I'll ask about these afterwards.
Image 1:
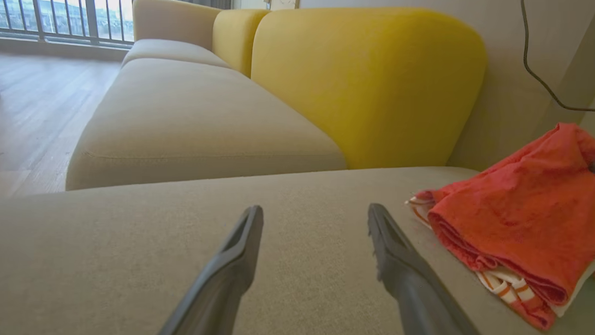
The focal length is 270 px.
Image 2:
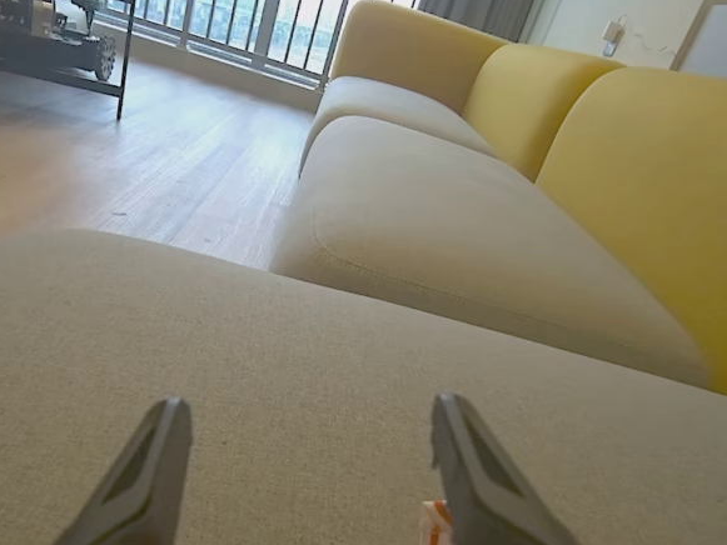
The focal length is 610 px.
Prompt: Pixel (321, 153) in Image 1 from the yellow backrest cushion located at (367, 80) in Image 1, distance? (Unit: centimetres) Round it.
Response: Around 21 cm.

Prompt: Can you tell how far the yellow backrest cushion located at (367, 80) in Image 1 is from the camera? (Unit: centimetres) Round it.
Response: It's roughly 66 cm from the lens.

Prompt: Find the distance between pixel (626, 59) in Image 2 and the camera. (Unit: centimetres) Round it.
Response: Close to 227 cm.

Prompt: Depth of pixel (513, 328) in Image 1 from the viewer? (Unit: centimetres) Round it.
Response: 19 cm or so.

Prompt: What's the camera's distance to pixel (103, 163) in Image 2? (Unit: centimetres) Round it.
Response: Roughly 185 cm from the viewpoint.

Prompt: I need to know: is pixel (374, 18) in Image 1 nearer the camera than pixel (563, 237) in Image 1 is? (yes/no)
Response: no

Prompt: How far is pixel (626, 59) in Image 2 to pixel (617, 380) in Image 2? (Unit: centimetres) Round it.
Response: About 204 cm, straight-line.

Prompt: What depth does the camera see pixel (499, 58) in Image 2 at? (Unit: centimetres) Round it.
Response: About 265 cm.

